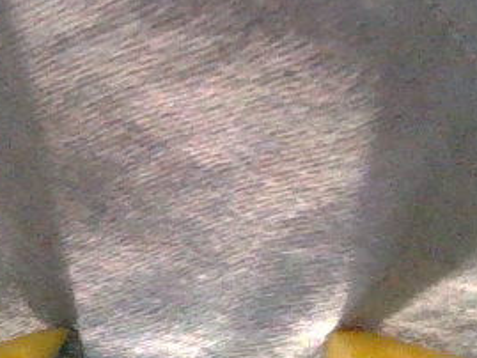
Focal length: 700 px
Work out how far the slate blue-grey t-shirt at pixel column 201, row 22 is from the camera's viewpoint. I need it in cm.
6.7 cm
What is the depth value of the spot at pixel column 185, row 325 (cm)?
9.4 cm
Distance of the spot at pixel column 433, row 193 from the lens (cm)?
7.9 cm
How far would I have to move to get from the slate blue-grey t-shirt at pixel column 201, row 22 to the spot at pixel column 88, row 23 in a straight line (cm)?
1.1 cm
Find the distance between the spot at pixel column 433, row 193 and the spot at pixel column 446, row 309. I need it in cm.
1.9 cm
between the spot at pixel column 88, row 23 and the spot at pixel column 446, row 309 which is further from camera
The spot at pixel column 446, row 309
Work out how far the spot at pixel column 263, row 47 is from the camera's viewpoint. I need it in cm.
6.8 cm
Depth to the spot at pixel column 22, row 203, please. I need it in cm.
8.2 cm
